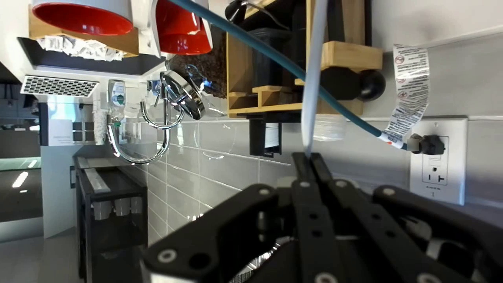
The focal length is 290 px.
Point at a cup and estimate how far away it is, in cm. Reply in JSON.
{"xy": [89, 17], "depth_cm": 32.0}
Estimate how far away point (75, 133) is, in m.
3.085
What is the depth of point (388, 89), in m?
0.437
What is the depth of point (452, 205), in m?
0.378
